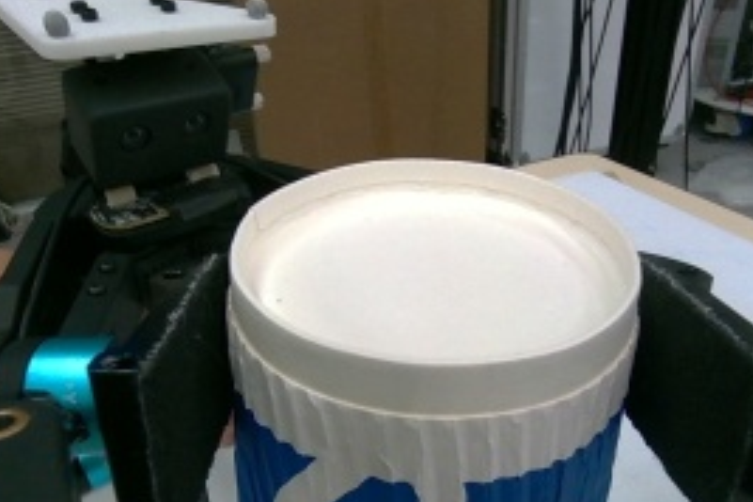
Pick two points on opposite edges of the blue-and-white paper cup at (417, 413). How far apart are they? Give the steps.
Physical size: about 5.2 cm
Opposite edges: (236, 411), (617, 416)
Size in the image = sqrt((617 - 236)^2 + (416 - 411)^2) = 381 px
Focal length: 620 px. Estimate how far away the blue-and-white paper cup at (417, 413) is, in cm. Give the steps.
Distance from the camera = focal length * physical size / size in the image = 620 * 5.2 / 381 = 8.5 cm
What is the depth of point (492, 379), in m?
0.068
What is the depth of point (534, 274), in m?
0.088
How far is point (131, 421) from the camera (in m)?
0.070
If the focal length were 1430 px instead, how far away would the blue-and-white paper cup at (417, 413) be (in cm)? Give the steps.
Distance from the camera = focal length * physical size / size in the image = 1430 * 5.2 / 381 = 19.5 cm
